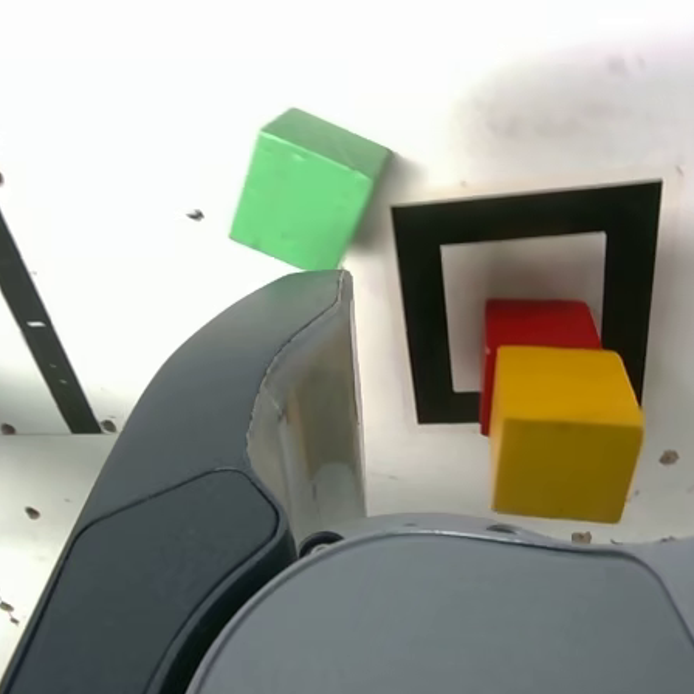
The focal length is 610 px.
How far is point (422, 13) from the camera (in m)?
0.198
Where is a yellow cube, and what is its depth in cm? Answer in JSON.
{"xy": [567, 423], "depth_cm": 17.5}
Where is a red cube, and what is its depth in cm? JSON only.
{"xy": [515, 322], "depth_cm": 22.8}
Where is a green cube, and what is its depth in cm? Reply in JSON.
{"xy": [312, 175], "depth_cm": 19.1}
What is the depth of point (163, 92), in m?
0.225
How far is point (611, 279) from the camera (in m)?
0.233
